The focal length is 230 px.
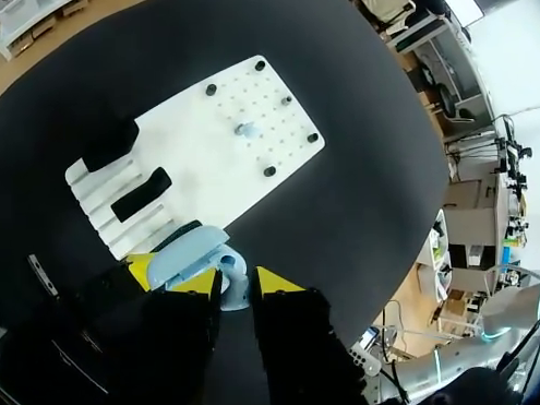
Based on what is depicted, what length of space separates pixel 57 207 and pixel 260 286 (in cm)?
24.6

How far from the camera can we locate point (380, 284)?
0.365m

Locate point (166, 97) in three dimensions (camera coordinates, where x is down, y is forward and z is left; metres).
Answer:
(-0.121, 0.229, 0.119)

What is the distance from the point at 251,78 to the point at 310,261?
0.832 feet

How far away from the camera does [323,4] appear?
1.121 feet

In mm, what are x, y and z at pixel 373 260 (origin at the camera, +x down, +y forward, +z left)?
(99, 355, -176)

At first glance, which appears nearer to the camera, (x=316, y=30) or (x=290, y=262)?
(x=290, y=262)

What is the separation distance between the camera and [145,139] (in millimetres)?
215

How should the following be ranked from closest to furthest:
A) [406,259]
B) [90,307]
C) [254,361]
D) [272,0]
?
[90,307] → [254,361] → [272,0] → [406,259]

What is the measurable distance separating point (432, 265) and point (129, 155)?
181.8cm

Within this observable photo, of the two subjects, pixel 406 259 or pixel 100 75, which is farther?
pixel 406 259

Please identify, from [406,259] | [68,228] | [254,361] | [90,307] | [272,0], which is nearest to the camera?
[90,307]

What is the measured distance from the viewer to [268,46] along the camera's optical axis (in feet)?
0.931

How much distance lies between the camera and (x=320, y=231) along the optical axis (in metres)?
0.309

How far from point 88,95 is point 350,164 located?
1.221 ft

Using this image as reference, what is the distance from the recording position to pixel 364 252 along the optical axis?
1.135 feet

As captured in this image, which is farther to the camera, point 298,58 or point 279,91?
point 298,58

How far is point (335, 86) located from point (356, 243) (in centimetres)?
25.0

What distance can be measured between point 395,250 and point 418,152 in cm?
22.1

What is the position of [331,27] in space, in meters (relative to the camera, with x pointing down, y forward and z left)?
(-0.332, 0.341, -0.129)

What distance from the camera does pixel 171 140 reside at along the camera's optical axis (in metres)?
0.227

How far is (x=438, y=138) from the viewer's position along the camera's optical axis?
18.99 inches

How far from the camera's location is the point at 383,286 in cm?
36.9
